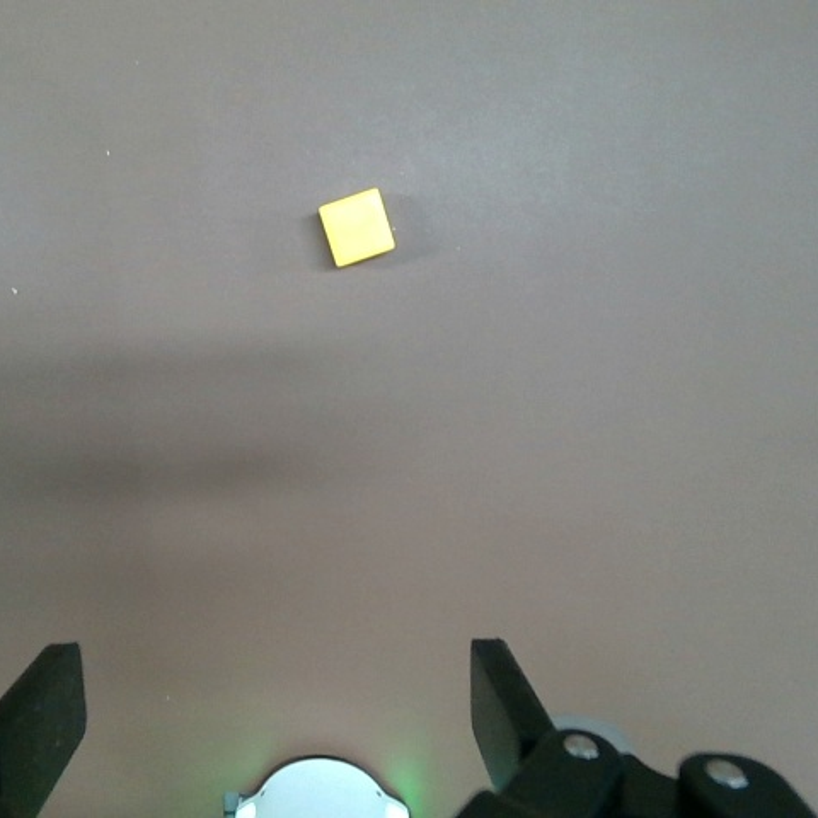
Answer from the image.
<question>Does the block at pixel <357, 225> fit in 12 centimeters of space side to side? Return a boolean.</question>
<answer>true</answer>
